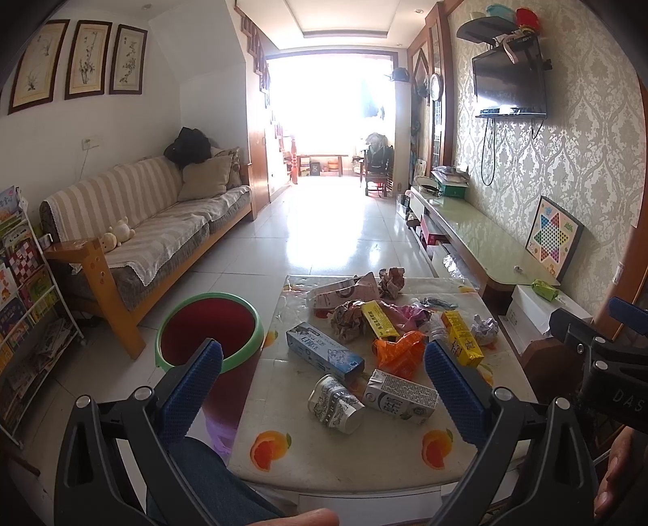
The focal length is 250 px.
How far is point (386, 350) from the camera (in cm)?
36.3
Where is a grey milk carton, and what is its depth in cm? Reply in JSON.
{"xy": [401, 397], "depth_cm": 30.7}
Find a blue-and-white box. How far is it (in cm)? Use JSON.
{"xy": [324, 352], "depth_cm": 40.5}
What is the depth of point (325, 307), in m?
0.54
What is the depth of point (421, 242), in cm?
174.3
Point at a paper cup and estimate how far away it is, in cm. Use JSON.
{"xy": [334, 405], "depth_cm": 31.7}
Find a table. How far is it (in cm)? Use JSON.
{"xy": [344, 457], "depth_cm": 27.5}
